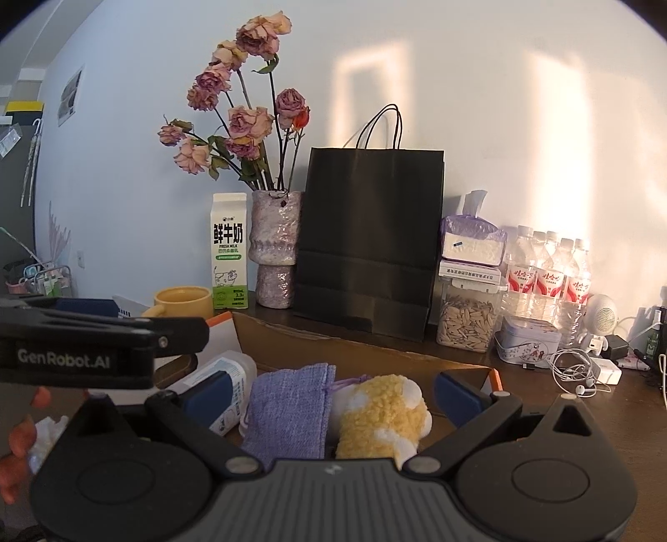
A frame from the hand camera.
<question>Answer this for the image: the fuzzy yellow-and-white plush at <383, 416> closer to the camera than the woven blue-purple cloth pouch at <287, 408>? Yes or no?</question>
<answer>yes</answer>
<question>which is nearer, the spot at <548, 124> or the spot at <251, 368></question>
<answer>spot at <251, 368></answer>
<question>Which is farther out, the spot at <212, 155> or the spot at <363, 409>?</question>
<answer>spot at <212, 155></answer>
